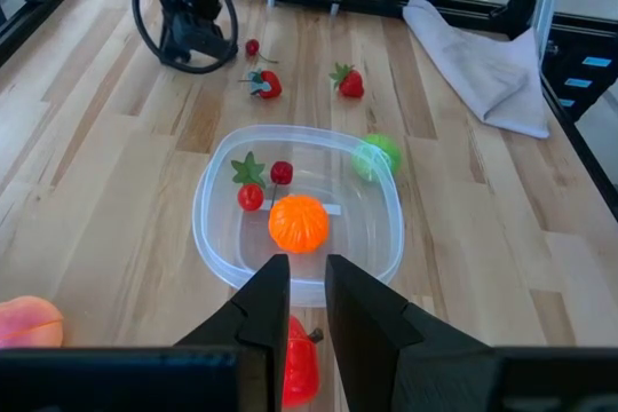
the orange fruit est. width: 0.049 metres.
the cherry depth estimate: 0.363 metres.
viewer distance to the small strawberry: 0.343 metres.
